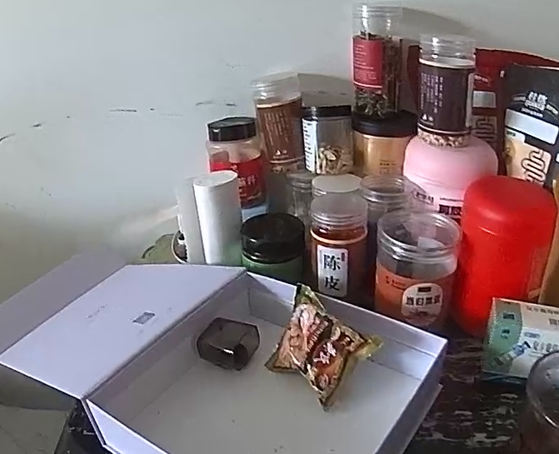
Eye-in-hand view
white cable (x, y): not in the image
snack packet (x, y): (322, 350)
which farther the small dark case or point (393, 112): point (393, 112)
